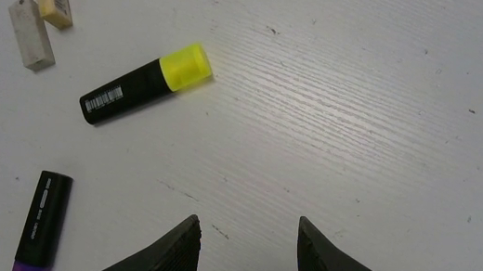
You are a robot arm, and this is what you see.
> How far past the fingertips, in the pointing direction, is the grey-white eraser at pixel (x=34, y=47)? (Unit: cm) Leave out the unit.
18.1
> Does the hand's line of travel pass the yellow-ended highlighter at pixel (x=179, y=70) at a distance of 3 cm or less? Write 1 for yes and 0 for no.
0
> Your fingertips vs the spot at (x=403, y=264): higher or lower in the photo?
higher
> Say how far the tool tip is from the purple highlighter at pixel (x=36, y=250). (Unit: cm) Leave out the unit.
21.4
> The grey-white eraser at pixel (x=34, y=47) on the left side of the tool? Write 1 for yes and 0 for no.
1
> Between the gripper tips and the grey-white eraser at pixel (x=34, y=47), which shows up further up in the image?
the grey-white eraser at pixel (x=34, y=47)
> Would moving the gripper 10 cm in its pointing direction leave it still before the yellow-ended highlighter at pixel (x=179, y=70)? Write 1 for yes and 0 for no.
1
